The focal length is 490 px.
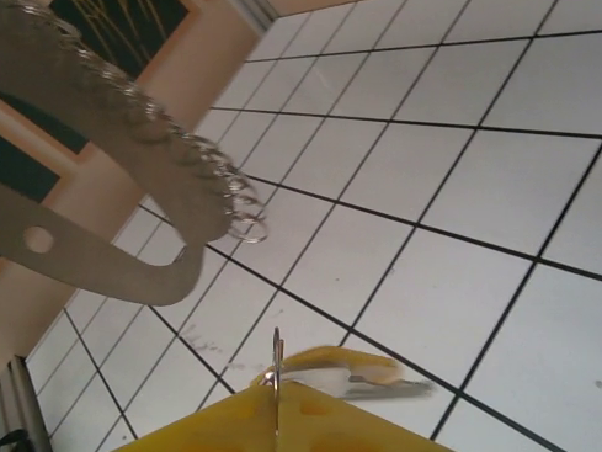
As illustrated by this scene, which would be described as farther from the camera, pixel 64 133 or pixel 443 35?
pixel 64 133

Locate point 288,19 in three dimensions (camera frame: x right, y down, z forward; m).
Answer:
(-0.021, -0.342, 0.809)

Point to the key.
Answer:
[347, 367]

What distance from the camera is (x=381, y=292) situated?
0.387 metres

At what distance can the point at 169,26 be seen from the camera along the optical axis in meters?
0.798

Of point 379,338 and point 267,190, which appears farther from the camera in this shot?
point 267,190

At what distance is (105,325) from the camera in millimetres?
625

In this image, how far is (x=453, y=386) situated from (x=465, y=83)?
28.2 centimetres

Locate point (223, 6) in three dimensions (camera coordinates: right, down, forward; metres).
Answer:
(-0.136, -0.383, 0.844)

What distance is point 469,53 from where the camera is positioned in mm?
480

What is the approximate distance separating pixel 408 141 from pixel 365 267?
13.5 centimetres

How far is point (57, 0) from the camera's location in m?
0.693

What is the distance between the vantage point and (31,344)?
766 millimetres

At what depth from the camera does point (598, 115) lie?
0.357 m

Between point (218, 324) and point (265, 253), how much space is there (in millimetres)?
87

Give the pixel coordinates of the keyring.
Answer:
[164, 222]

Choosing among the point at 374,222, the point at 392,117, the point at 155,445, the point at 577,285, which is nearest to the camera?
the point at 155,445

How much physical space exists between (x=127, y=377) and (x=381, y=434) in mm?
525

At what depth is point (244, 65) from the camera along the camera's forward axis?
32.13 inches

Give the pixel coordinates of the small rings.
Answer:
(244, 209)
